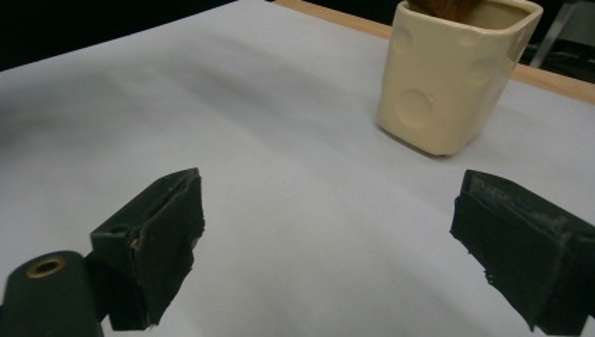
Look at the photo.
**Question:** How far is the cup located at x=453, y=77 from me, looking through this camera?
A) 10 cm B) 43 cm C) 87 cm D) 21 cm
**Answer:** D

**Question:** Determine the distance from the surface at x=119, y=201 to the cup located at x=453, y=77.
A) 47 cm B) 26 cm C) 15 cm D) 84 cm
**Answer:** B

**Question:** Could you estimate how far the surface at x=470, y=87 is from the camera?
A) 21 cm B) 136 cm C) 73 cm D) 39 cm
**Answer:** A

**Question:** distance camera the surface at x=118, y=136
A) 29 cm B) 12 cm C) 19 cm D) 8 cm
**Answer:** A

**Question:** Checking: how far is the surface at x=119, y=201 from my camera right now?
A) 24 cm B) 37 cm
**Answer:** A

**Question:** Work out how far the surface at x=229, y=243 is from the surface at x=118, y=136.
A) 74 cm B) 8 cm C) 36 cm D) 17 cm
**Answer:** D

